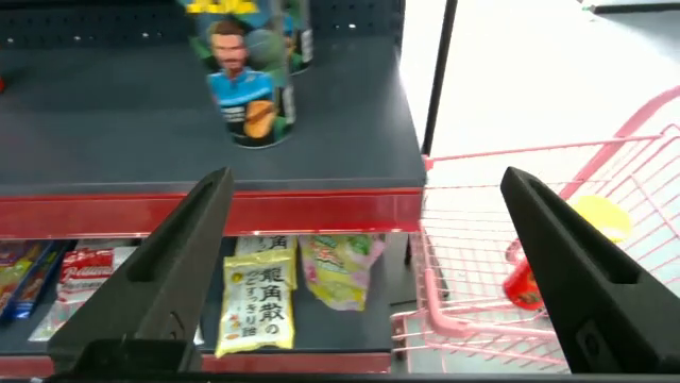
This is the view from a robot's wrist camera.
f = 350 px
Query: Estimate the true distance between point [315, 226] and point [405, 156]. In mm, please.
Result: 92mm.
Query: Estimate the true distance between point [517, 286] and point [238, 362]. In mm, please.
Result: 440mm.
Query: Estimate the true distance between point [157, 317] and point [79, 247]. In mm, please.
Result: 764mm.
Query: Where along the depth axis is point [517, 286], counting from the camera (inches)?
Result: 19.9in.
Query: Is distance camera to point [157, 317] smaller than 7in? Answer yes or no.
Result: Yes.
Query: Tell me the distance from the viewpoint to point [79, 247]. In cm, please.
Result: 67.4cm.
